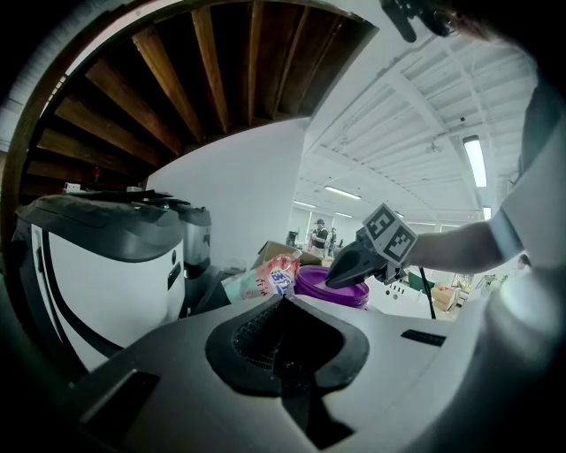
distance from camera to the point at (308, 113)? Answer in centimetres.

131 cm

Does the point at (351, 225) appear closer to the camera than the point at (377, 195) in this picture?

No

Estimate the true distance between the point at (300, 196) and the point at (308, 113). Answer in centimetres.

323 cm

